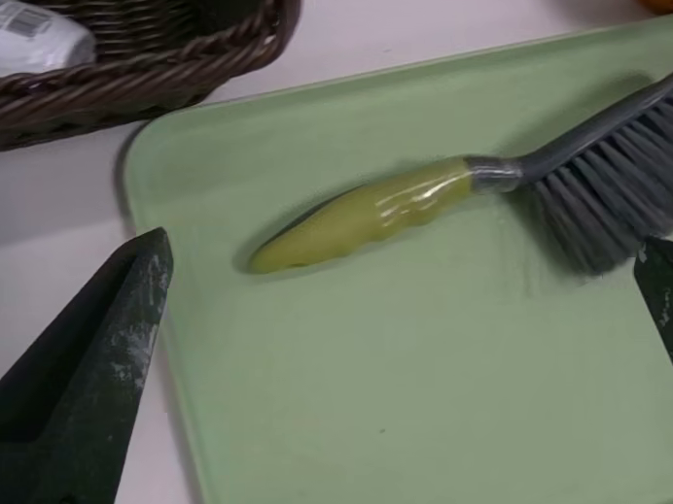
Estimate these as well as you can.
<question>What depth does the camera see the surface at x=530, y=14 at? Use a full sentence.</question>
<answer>Along the camera's viewing axis, the surface at x=530, y=14 is 0.380 m out.</answer>
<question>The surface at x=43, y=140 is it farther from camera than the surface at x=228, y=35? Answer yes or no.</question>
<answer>Yes.</answer>
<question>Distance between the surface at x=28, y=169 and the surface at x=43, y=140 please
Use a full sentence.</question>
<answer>Going straight from the surface at x=28, y=169 to the surface at x=43, y=140 covers 0.016 m.</answer>
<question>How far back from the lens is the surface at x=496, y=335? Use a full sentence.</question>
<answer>The depth of the surface at x=496, y=335 is 0.323 m.</answer>
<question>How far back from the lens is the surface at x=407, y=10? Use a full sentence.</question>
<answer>The surface at x=407, y=10 is at a depth of 0.370 m.</answer>
